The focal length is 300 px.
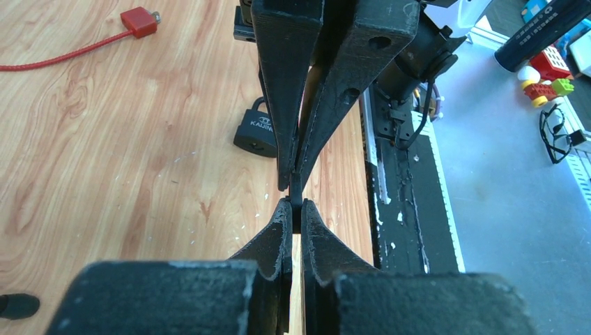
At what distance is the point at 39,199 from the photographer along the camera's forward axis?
0.919 feet

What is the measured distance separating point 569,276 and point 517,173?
6.98 inches

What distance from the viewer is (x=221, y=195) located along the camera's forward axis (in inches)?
13.40

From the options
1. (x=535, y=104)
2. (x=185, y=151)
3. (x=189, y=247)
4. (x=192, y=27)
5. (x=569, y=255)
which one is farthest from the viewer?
(x=535, y=104)

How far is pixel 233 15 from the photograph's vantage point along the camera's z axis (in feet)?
1.588

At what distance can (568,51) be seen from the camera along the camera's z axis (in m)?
2.942

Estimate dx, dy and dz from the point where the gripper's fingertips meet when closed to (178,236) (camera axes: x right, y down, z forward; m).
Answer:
(-0.123, 0.050, 0.156)

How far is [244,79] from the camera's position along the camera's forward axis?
0.429 m

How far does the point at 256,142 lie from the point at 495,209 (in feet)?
1.290

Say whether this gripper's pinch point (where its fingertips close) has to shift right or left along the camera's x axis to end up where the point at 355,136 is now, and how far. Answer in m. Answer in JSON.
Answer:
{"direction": "right", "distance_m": 0.082}

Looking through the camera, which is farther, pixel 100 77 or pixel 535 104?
pixel 535 104

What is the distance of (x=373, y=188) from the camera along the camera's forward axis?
1.369 ft

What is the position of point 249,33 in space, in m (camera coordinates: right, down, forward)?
(-0.029, -0.077, 0.170)

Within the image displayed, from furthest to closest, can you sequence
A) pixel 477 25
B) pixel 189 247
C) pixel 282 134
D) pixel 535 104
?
1. pixel 477 25
2. pixel 535 104
3. pixel 189 247
4. pixel 282 134

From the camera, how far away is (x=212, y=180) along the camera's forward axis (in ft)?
1.132

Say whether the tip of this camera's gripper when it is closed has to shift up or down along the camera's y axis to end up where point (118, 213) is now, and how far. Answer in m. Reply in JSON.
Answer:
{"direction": "down", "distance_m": 0.025}

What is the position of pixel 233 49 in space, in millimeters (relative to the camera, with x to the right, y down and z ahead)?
(-100, -180, 449)

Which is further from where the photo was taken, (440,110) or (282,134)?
(440,110)

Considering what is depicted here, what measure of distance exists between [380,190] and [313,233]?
33.6 cm

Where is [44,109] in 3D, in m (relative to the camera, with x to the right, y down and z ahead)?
(-0.274, -0.065, 0.318)

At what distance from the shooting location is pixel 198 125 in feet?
1.215

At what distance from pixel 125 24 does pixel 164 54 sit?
63 mm

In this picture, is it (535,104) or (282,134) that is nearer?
(282,134)

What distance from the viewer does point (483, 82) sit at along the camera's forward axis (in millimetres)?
646

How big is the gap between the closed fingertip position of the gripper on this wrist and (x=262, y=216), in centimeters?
20.3

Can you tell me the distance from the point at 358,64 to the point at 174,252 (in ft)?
0.870

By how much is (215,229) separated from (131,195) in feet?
0.304
